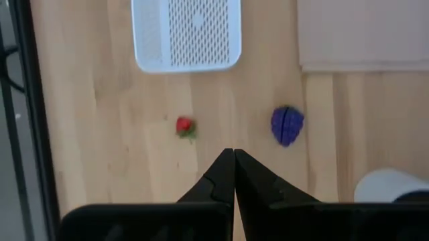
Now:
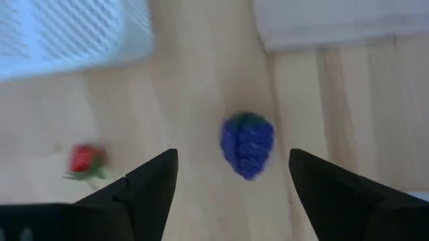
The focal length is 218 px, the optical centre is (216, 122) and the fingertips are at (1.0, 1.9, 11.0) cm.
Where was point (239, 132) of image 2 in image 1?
[285, 114]
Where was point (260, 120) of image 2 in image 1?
[296, 111]
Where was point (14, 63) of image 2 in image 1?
[149, 63]
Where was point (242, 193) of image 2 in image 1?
[278, 157]
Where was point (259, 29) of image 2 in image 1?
[300, 59]
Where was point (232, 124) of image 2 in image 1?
[280, 110]
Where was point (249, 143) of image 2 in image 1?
[290, 122]
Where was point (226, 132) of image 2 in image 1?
[275, 114]
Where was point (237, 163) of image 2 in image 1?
[281, 133]
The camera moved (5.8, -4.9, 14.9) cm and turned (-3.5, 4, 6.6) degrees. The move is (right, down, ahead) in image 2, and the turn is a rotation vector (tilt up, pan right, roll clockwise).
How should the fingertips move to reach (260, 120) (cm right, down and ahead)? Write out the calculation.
In image 1: (296, 111)
Lens distortion: small
Without the rotation = (296, 111) rotated by (3.5, -4, -6.6) degrees = (277, 90)
Parallax in y = 90 - 120 = -30 px
Pixels from centre = 90 - 122 = -32 px
Depth = (focal length * move down - pixels from centre * move ahead) / parallax = (218 * (-4.9) - (-32) * 14.9) / (-30) = (-1068.2 - (-476.8)) / (-30) = -591.4 / (-30) = 19.7 cm
Right of the camera = (x - centre x) * depth / focal length = (260 - 216) * 19.7 / 218 = 4.0 cm
Down from the camera = (y - centre y) * depth / focal length = (120 - 122) * 19.7 / 218 = -0.2 cm
Offset = (right, down, depth) - fingertips = (4.0, -0.2, 19.7) - (1.0, 1.9, 11.0) = (3.0, -2.1, 8.7) cm
Is that point where the fingertips would close? no
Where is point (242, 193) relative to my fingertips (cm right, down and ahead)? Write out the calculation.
In image 1: (278, 157)
Lens distortion: small
Without the rotation = (278, 157) rotated by (3.5, -4, -6.6) degrees = (264, 137)
Parallax in y = 137 - 193 = -56 px
Pixels from centre = 137 - 122 = 15 px
Depth = (focal length * move down - pixels from centre * move ahead) / parallax = (218 * (-4.9) - 15 * 14.9) / (-56) = (-1068.2 - 223.5) / (-56) = -1291.7 / (-56) = 23.1 cm
Right of the camera = (x - centre x) * depth / focal length = (242 - 216) * 23.1 / 218 = 2.8 cm
Down from the camera = (y - centre y) * depth / focal length = (193 - 122) * 23.1 / 218 = 7.5 cm
Offset = (right, down, depth) - fingertips = (2.8, 7.5, 23.1) - (1.0, 1.9, 11.0) = (1.8, 5.6, 12.1) cm
Is that point where the fingertips would close? no
